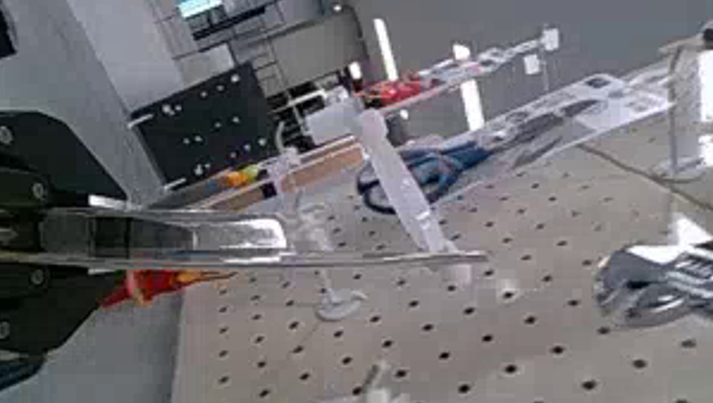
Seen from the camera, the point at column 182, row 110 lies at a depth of 4.231 meters.
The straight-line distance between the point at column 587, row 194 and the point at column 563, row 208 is 0.026 meters.
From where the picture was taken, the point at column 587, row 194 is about 0.422 meters away.
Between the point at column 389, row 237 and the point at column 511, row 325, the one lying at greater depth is the point at column 389, row 237.
